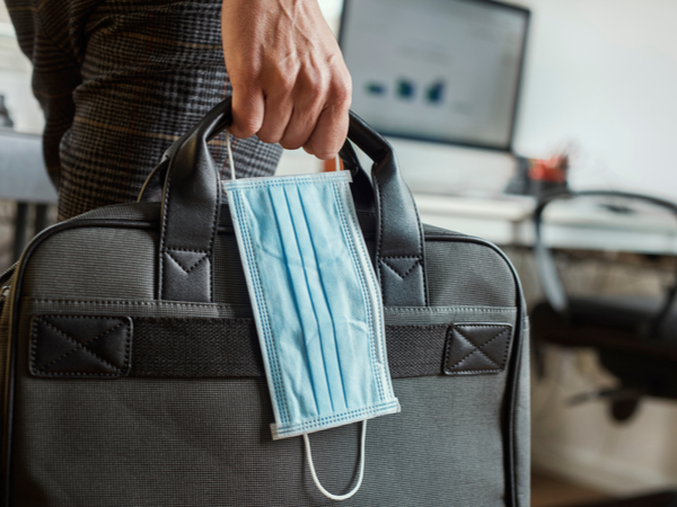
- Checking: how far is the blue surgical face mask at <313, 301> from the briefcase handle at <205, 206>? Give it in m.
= 0.10
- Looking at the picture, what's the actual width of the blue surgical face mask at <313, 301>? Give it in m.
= 0.09
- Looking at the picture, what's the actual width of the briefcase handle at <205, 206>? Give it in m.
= 0.18
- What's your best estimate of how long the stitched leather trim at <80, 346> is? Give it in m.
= 0.06
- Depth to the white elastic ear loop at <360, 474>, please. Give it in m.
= 0.55
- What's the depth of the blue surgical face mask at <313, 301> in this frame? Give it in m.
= 0.55
